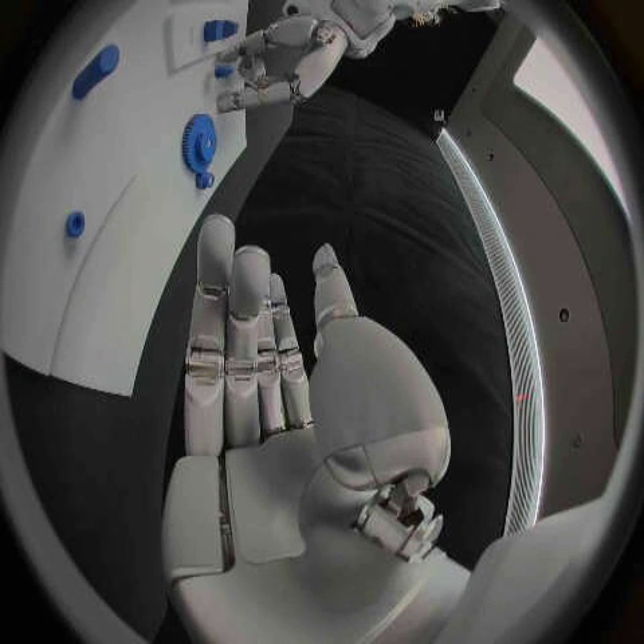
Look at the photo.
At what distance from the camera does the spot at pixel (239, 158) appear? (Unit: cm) 28.0
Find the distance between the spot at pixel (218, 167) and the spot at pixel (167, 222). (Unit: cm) 12.1
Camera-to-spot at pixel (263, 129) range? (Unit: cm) 33.3
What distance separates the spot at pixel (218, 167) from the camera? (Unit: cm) 21.3
